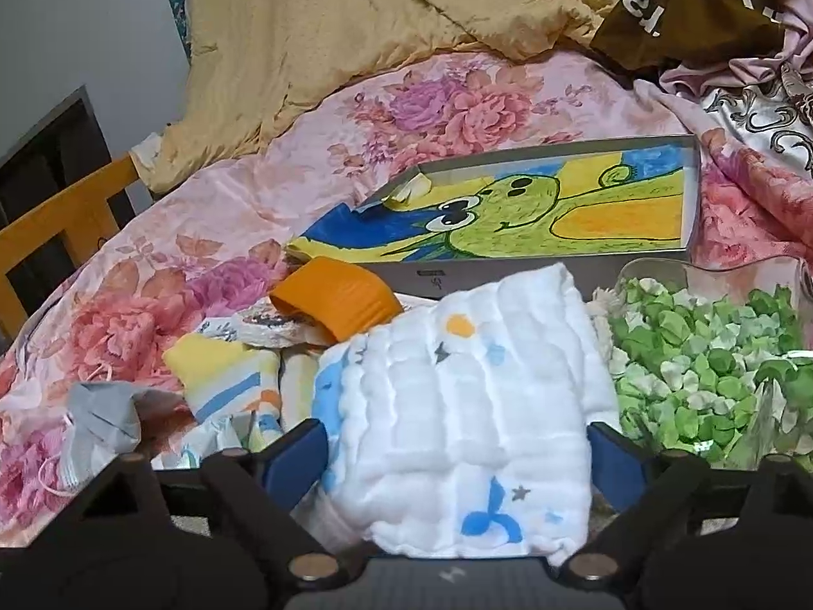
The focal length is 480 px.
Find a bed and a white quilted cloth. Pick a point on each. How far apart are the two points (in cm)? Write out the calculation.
Bed: pixel (192, 266), depth ≈ 47.5 cm
White quilted cloth: pixel (469, 400), depth ≈ 14.8 cm
Difference across the image ≈ 30.8 cm
Depth difference = 47.5 - 14.8 = 32.7 cm
Total distance = sqrt(difference across the image^2 + depth difference^2) = sqrt(30.8^2 + 32.7^2) = 44.9 cm
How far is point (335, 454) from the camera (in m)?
0.143
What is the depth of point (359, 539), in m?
0.132
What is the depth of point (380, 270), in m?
0.362
